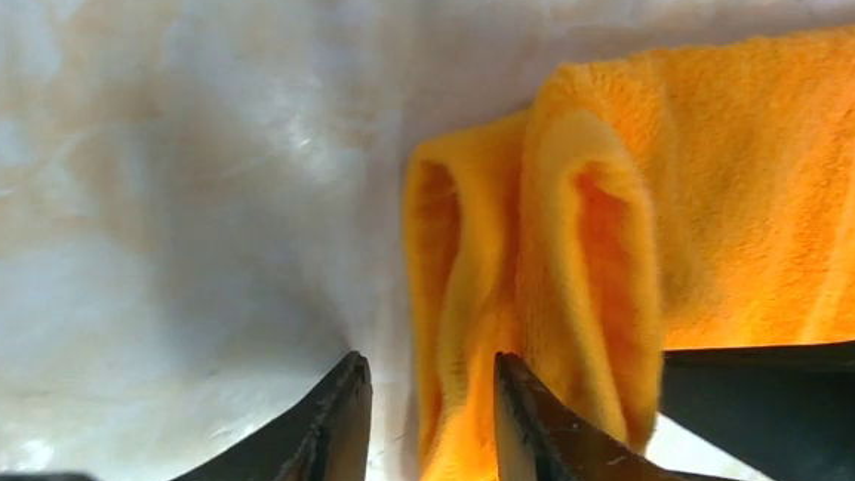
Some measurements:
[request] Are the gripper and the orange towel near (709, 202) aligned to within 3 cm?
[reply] No.
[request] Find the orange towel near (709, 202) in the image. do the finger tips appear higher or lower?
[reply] Lower.
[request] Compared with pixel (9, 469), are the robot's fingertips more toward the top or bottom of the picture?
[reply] Top.
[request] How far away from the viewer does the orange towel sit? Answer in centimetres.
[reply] 17.1
